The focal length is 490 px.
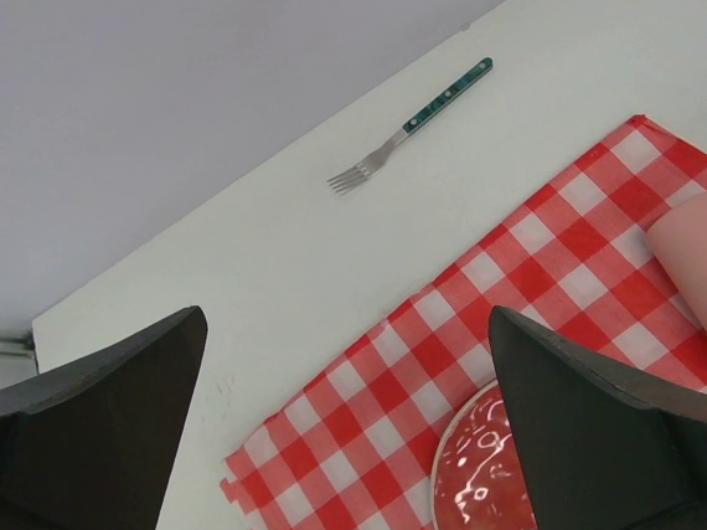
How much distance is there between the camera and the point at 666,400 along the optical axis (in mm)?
77

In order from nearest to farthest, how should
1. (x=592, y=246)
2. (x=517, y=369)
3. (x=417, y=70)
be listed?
1. (x=517, y=369)
2. (x=592, y=246)
3. (x=417, y=70)

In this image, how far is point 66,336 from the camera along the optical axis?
0.660m

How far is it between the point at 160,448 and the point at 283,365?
0.414 meters

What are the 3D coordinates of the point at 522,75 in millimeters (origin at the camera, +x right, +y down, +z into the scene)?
(176, -197, 503)

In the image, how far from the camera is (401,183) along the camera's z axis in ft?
1.718

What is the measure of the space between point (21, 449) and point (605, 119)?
20.22 inches

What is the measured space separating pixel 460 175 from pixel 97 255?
1.527ft

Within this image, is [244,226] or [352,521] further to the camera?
[244,226]

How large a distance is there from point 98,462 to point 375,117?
514 mm

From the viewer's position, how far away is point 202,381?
55.7cm

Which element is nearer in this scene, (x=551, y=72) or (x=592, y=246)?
(x=592, y=246)

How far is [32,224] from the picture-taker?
1.731ft

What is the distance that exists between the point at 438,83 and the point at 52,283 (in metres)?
0.550

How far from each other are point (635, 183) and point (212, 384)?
0.477 metres

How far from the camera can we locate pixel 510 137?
492 mm

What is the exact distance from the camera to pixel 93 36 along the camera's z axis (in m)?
0.377

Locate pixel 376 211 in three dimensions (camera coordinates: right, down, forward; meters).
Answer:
(0.025, -0.057, 0.527)

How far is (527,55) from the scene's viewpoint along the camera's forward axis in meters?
0.507

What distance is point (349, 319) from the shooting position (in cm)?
50.7

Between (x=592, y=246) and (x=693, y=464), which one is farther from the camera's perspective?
(x=592, y=246)

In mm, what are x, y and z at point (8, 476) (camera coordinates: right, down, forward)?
(-47, 29, 65)

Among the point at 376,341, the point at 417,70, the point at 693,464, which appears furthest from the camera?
the point at 417,70
